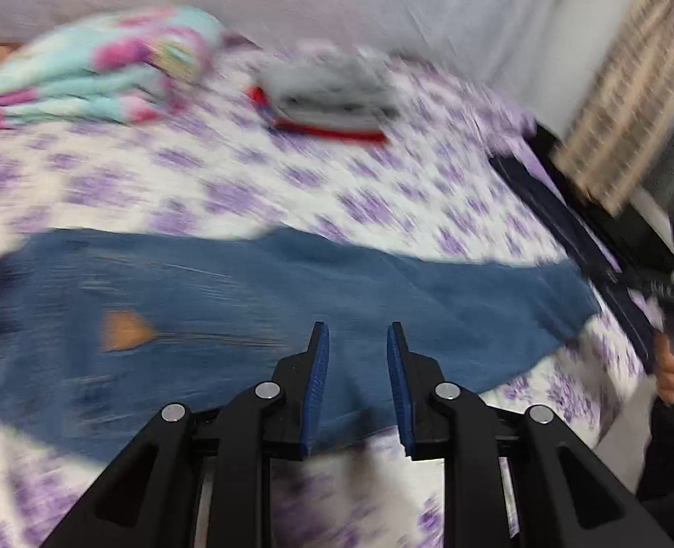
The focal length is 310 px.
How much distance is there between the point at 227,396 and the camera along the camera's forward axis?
0.146m

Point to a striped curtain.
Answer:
(632, 92)

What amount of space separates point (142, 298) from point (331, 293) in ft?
0.425

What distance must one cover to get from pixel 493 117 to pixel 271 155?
0.759 m

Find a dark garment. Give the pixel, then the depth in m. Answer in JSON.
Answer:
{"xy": [562, 228], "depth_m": 0.578}

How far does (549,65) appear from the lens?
0.730 m

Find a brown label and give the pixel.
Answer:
(124, 331)

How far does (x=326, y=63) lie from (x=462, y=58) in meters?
0.539

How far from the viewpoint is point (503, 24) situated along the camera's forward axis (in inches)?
24.89

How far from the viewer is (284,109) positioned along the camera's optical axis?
397 millimetres

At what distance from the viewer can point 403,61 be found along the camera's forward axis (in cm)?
68.8

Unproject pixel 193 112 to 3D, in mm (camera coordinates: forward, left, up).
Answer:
(374, 214, 230)

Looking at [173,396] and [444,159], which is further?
[444,159]

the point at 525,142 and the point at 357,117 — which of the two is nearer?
the point at 357,117

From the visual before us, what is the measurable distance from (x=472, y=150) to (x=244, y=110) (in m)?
0.589

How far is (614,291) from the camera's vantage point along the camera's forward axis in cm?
44.3

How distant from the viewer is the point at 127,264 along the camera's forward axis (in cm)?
16.7

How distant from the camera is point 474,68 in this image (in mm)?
750

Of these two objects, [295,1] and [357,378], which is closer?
[357,378]

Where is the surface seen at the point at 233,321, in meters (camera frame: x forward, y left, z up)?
(0.177, 0.062, -0.029)
